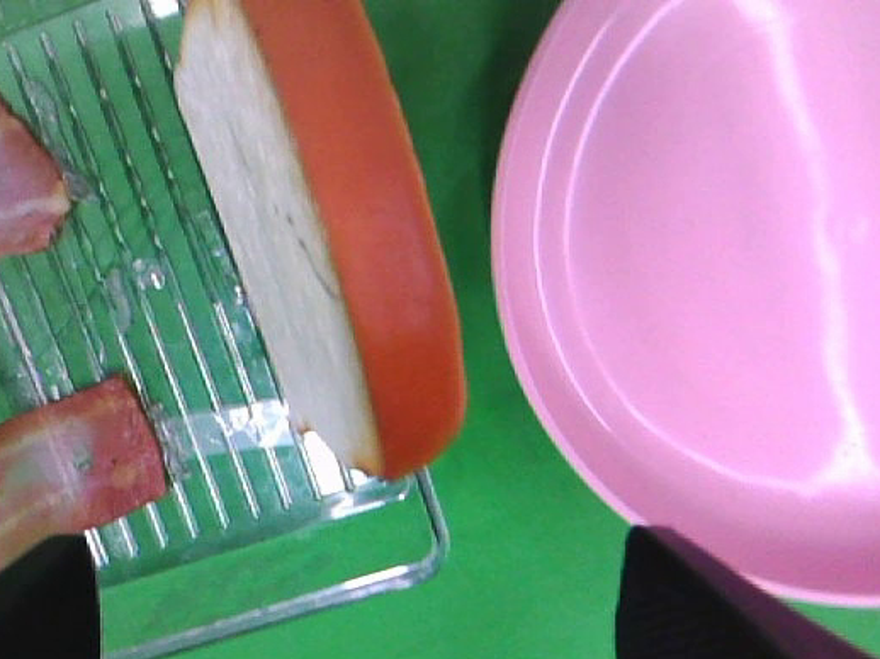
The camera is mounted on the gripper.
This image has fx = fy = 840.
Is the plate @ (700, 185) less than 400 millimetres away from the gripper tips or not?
Yep
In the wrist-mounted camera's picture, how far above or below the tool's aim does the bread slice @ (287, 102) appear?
65 millimetres up
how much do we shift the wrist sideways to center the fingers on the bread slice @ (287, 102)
10 millimetres to the left
